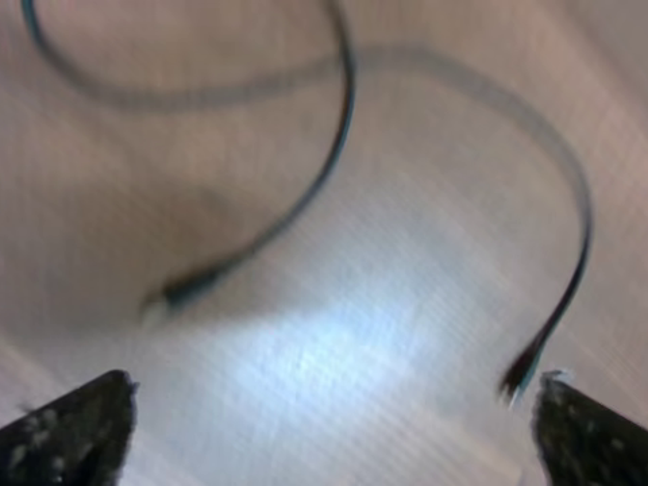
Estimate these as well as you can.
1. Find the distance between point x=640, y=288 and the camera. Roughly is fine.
approximately 32 centimeters
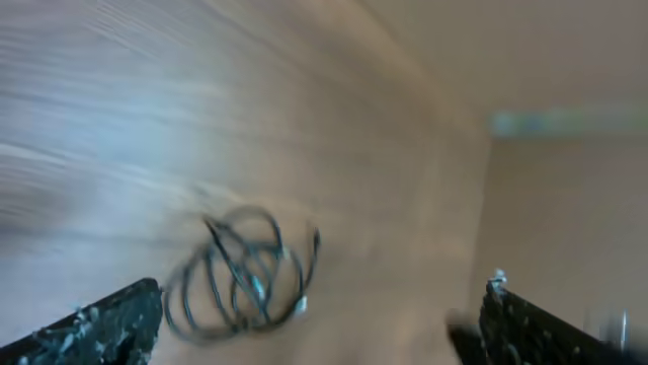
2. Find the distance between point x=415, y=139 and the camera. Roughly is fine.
approximately 74 centimeters
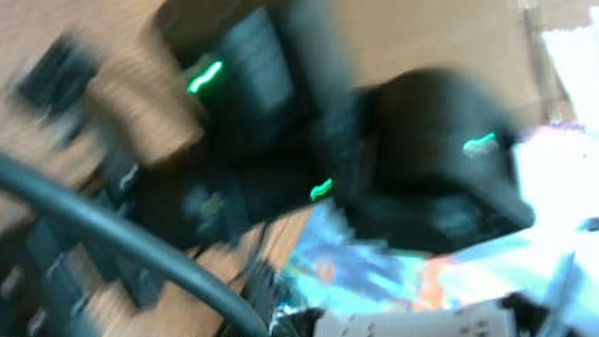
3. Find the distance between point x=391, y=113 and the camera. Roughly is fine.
approximately 19 centimeters
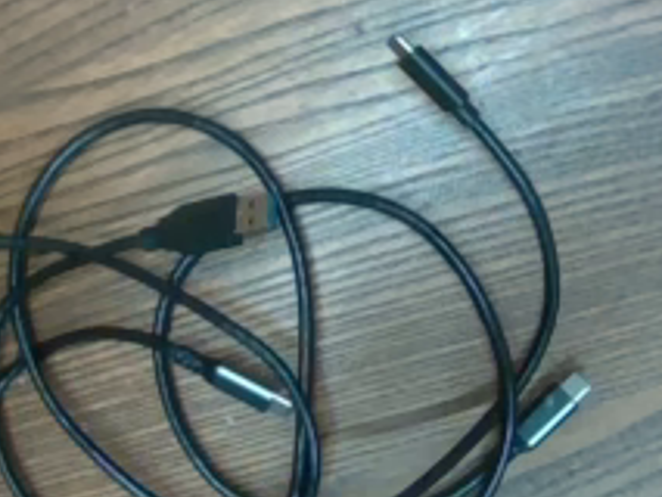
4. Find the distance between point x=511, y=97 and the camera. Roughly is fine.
approximately 33 centimeters
